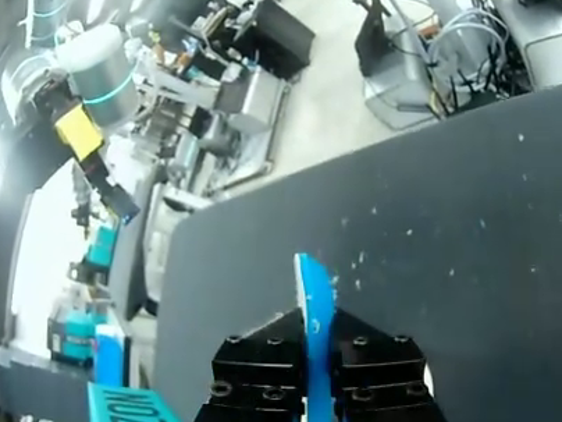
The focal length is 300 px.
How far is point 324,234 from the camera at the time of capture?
26.2cm

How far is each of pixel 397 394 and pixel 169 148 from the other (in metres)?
3.438

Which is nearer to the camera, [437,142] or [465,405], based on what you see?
[465,405]

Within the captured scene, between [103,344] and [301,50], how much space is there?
223.0 centimetres

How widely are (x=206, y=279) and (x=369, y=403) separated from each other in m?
0.399

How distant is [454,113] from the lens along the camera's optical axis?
2.709 feet

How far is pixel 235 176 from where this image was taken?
209.7cm

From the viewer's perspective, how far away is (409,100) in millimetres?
859

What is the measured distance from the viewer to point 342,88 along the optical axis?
157.3 centimetres

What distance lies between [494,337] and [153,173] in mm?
1392

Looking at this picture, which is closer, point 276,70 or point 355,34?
point 355,34

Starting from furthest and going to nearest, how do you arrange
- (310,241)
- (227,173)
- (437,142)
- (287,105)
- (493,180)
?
(227,173), (287,105), (310,241), (437,142), (493,180)

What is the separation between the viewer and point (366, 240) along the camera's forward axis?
0.222 metres

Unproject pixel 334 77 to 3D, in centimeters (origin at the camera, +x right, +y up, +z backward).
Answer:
(31.7, 83.4, -168.3)

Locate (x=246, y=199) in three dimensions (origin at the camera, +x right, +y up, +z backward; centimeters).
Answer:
(-4.7, 1.5, -40.8)

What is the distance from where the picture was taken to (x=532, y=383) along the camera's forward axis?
93 millimetres

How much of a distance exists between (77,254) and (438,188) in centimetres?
537.3

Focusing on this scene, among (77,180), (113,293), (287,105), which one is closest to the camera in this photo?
(77,180)

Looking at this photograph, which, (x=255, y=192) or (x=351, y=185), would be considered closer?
(x=351, y=185)

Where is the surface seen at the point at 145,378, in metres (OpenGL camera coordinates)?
(-0.676, -0.791, -1.143)

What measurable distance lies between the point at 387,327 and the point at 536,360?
105 mm

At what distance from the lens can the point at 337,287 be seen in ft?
0.753

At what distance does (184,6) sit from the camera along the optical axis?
1.638 m
